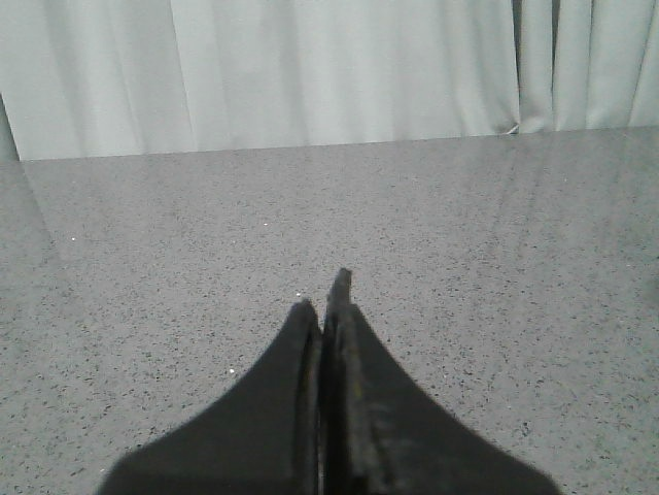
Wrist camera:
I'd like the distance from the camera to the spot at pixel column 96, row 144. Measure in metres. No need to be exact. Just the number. 0.84
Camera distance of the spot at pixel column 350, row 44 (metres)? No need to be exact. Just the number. 0.77
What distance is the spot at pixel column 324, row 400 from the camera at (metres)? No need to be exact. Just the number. 0.10
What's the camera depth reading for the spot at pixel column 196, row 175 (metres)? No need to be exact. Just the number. 0.74
